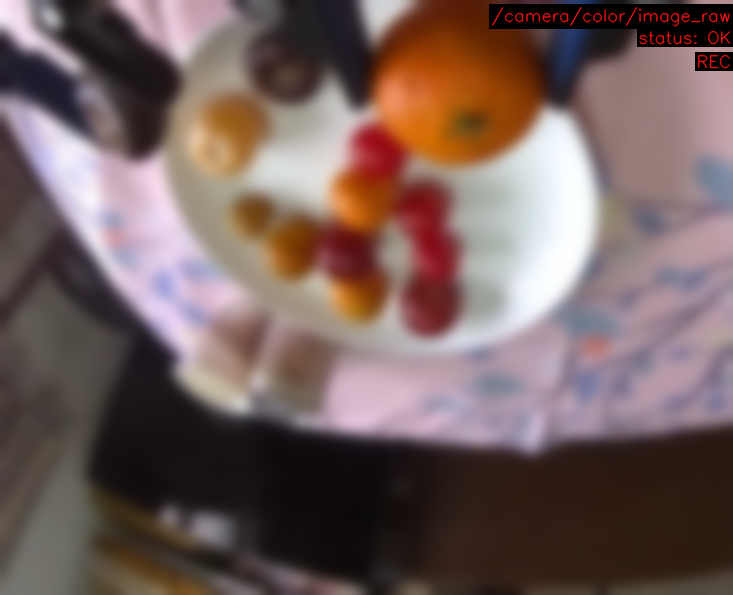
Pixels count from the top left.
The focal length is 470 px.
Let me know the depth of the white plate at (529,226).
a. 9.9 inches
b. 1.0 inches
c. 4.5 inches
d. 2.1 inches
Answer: a.
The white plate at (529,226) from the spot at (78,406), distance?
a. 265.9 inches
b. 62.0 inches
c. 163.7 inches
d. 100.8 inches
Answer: b.
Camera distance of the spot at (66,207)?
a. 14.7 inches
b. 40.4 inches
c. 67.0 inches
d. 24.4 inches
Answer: a.
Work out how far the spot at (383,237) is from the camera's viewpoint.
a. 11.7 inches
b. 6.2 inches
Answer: a.
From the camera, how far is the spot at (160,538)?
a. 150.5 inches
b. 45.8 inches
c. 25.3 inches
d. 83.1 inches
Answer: b.
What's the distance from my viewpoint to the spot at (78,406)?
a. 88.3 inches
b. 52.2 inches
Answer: b.
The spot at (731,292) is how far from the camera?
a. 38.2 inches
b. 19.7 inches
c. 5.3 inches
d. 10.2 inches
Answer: d.
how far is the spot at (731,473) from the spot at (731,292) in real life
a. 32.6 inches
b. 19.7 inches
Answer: a.
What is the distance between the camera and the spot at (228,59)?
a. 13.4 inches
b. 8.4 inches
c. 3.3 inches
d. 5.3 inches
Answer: b.
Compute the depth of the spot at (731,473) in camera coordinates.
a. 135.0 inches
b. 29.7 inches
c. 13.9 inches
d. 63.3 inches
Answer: b.
